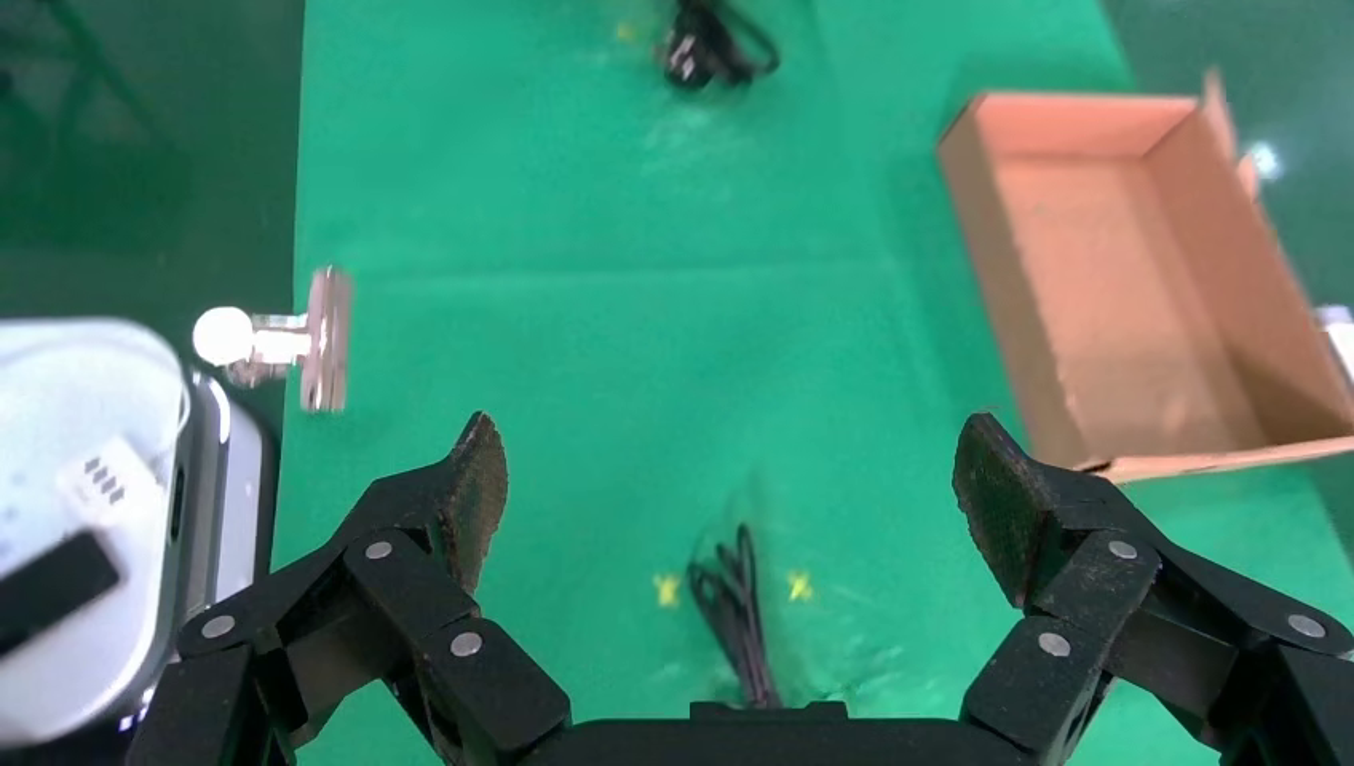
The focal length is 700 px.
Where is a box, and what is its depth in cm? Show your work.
Pixel: (997, 288)
Endpoints: (993, 327), (1276, 238)
Span in pixels = sqrt((1276 - 993)^2 + (327 - 238)^2) = 297 px
Actual span ≈ 19.1 cm
Distance from the camera = focal length * actual span / span in pixels = 700 * 19.1 / 297 = 45.0 cm
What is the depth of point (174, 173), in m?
1.139
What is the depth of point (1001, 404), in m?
0.416
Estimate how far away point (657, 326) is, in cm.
38.1
